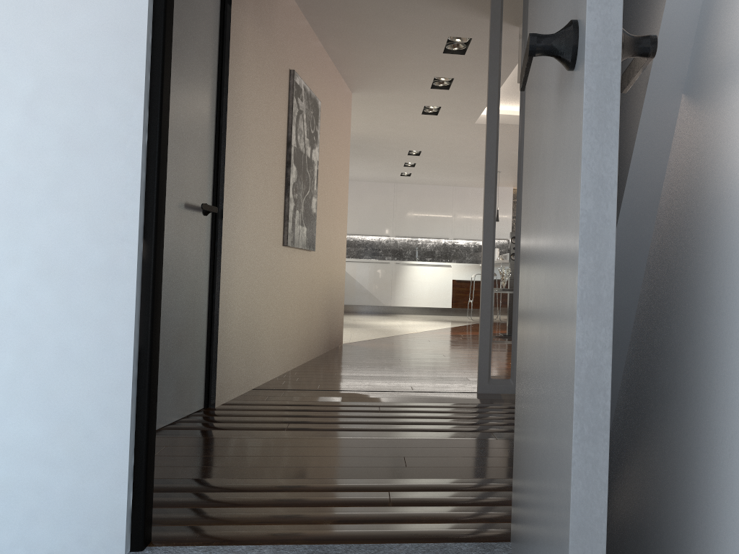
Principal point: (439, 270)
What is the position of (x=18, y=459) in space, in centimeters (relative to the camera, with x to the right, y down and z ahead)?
(-96, 43, 145)

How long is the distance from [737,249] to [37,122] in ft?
4.91

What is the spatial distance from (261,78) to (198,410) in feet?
6.15

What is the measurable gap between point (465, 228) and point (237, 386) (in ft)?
30.1

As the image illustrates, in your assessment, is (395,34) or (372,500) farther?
(395,34)

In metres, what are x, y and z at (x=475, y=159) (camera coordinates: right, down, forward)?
(0.54, -1.67, 9.50)

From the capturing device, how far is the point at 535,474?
3.52 ft

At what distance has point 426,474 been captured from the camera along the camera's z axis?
2.18 meters

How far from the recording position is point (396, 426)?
286 centimetres

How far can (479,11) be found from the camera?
4315 millimetres

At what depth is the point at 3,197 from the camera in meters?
1.45

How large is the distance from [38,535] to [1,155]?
2.86 ft

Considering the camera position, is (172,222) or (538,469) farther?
(172,222)

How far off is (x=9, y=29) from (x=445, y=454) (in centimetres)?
189

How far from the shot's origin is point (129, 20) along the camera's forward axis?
149 centimetres

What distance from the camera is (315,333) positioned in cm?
513

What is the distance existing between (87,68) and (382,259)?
11013mm

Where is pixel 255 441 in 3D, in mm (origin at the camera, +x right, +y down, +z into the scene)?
(-735, 680, 2530)

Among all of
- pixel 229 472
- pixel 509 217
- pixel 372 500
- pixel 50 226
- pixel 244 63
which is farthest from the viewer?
pixel 509 217

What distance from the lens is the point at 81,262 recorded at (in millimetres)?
1467

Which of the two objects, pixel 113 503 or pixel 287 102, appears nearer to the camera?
pixel 113 503

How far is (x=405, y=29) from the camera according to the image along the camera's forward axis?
184 inches

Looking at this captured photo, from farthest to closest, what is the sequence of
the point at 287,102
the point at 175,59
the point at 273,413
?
the point at 287,102
the point at 273,413
the point at 175,59
